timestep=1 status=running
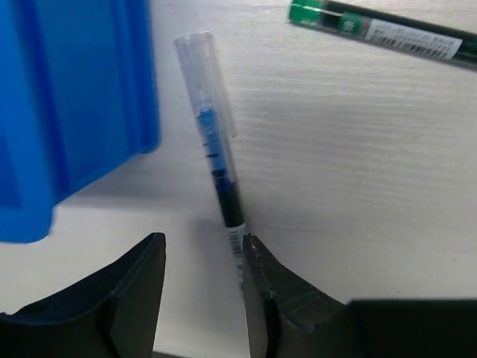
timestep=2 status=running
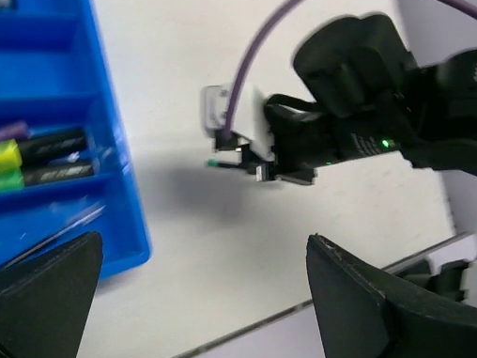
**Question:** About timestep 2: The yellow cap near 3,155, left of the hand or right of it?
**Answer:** Pretty sure it's left.

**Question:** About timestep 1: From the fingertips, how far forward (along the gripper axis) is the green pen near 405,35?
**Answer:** 4.5cm ahead.

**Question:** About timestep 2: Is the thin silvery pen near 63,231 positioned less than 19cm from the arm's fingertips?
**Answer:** no

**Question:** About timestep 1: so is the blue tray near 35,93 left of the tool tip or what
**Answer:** yes

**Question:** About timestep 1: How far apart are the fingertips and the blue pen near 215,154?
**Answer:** 4.0cm in a straight line.

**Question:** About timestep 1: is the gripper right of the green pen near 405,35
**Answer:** no

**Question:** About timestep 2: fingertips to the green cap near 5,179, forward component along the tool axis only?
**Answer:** About 15.6cm, forward only.

